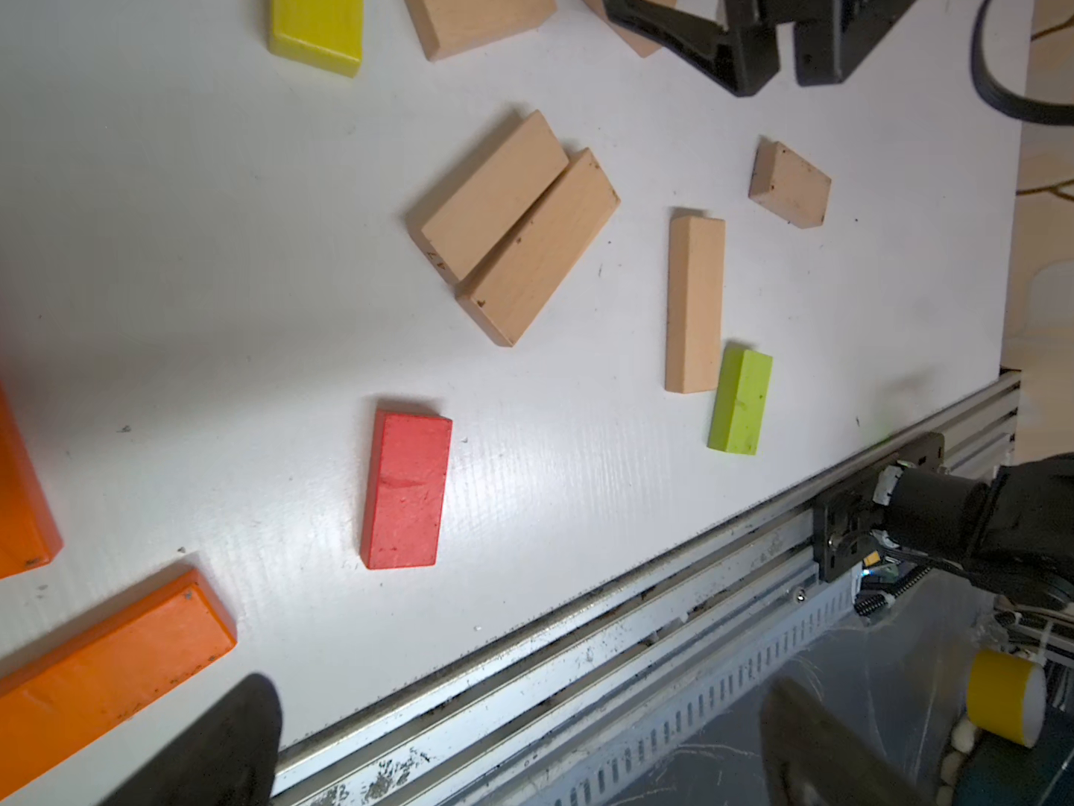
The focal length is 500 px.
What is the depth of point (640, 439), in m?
0.282
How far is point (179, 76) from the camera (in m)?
0.159
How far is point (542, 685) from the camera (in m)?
0.266
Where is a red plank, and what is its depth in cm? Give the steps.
Pixel: (405, 488)
Edges: (396, 569), (415, 413)
Apparent size = √((415 - 396)² + (569 - 413)²) = 157 px
Actual size ≈ 6.0 cm
Depth = focal length · actual size / apparent size = 500 · 6.0 / 157 = 19.1 cm
